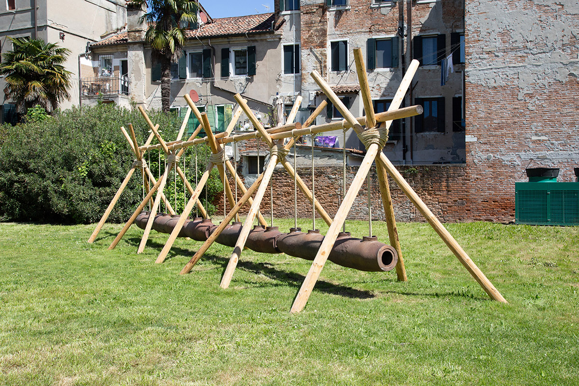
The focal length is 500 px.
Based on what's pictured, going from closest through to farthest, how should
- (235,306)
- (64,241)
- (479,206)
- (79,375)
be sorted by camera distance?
(79,375)
(235,306)
(64,241)
(479,206)

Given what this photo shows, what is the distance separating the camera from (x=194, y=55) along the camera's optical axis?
30656mm

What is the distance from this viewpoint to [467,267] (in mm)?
6867

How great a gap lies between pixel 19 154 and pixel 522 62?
21.4m

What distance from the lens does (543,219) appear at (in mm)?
17531

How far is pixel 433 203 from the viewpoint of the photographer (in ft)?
67.8

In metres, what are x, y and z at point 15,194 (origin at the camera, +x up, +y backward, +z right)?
(-0.05, -22.50, -12.38)

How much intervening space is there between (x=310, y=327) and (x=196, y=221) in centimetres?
603

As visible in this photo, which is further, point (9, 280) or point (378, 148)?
point (9, 280)

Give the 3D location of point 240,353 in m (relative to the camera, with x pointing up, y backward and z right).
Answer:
(-1.57, -4.89, -0.48)

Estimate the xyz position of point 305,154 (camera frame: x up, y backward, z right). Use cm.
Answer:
(183, -2378, 75)

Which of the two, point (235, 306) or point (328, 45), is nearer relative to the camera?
point (235, 306)

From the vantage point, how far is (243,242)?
8.48 m

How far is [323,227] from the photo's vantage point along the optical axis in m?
18.2

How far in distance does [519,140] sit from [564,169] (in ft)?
6.62

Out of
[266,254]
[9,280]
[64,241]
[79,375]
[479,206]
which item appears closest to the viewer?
[79,375]

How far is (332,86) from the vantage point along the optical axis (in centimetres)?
2769

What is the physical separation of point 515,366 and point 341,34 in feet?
82.3

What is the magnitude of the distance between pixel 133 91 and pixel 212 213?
1166cm

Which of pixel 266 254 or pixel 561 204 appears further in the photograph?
pixel 561 204

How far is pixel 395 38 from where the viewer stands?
2652cm

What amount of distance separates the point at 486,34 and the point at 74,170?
17847mm

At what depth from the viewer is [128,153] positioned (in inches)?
849
